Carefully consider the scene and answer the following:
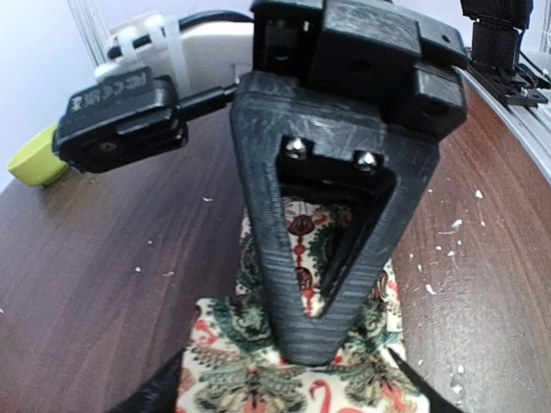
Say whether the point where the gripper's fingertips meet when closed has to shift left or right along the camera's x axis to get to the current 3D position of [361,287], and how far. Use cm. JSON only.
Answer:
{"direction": "right", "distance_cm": 2.2}

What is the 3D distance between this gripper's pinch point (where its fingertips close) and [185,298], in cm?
7.1

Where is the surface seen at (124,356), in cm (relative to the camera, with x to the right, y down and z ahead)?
(-8.0, 7.1, 12.0)

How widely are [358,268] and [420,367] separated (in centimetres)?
5.7

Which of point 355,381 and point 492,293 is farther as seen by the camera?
point 492,293

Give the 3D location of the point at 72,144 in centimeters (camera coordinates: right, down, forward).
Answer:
(-7.8, -2.6, 8.6)

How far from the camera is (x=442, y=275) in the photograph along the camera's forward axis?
4.79 inches

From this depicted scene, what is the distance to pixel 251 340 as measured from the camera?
7.9 centimetres

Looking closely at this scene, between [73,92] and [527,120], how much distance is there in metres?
0.791

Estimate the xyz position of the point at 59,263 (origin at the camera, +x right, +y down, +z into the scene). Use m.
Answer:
(-0.174, 0.038, 0.178)

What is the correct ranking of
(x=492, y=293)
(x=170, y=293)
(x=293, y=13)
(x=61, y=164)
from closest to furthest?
(x=293, y=13) < (x=492, y=293) < (x=170, y=293) < (x=61, y=164)

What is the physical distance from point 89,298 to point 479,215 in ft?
0.788

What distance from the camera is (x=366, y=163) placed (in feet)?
0.269

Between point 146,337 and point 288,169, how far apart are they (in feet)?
0.361

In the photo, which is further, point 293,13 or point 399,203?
point 399,203

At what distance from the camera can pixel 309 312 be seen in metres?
0.083

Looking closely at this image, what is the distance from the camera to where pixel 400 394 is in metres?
0.062

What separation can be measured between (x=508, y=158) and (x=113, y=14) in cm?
78.0

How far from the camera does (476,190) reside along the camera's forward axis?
0.505 feet

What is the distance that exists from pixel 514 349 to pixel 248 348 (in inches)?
4.36

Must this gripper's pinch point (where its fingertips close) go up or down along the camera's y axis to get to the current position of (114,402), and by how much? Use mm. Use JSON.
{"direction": "down", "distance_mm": 36}

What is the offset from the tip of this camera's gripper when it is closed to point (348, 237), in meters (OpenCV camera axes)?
(0.022, -0.045, 0.006)

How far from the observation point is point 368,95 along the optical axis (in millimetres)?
80

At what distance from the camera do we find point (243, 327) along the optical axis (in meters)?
0.081

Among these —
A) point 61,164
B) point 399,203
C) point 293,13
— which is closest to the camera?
point 293,13

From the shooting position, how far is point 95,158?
10.0cm

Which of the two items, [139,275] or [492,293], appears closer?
[492,293]
